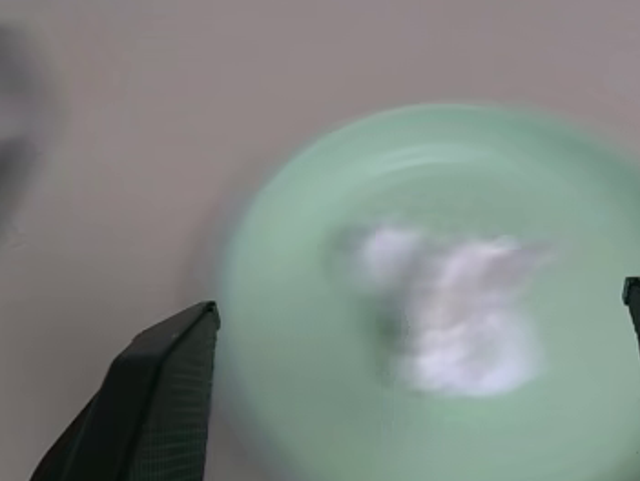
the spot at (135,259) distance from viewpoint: 293 millimetres
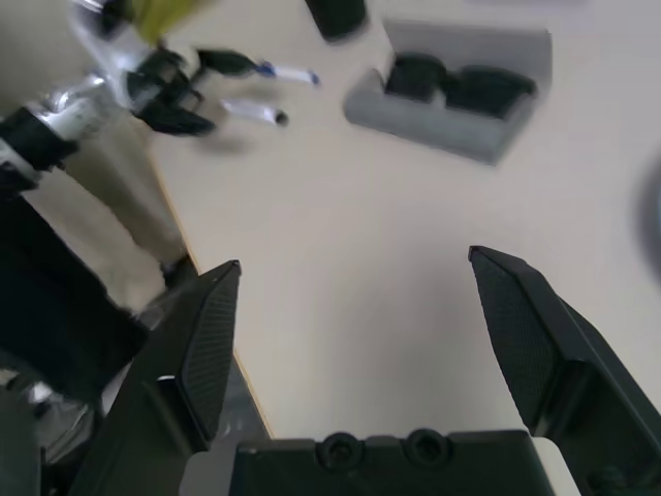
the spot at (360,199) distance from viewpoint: 327 millimetres
